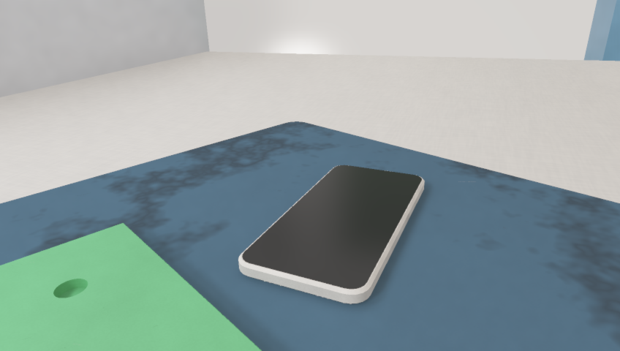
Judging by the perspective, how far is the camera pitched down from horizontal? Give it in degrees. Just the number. 23
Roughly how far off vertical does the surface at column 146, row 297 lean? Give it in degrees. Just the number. 90
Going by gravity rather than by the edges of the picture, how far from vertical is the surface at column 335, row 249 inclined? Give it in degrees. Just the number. 90
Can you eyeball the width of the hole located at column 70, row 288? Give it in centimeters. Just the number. 1.4
